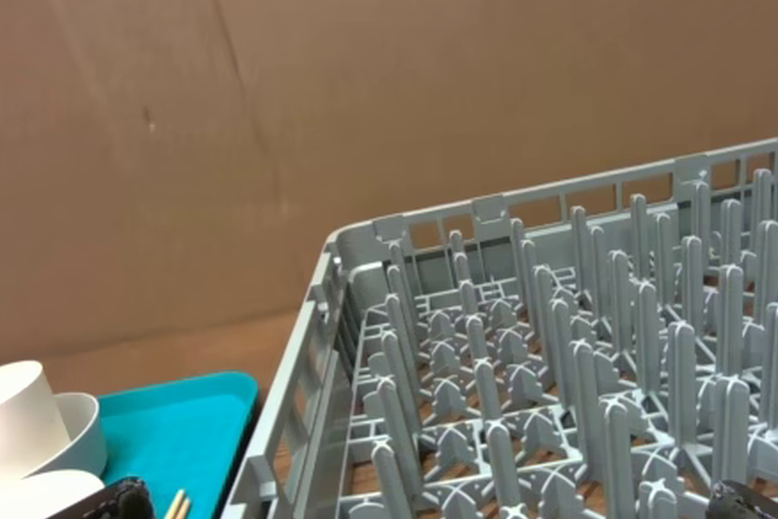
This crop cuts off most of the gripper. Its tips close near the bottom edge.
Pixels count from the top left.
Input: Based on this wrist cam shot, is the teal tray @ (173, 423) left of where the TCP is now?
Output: yes
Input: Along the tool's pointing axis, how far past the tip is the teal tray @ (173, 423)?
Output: roughly 321 mm
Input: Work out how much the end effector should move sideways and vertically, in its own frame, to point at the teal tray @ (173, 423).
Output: left by 215 mm / down by 223 mm
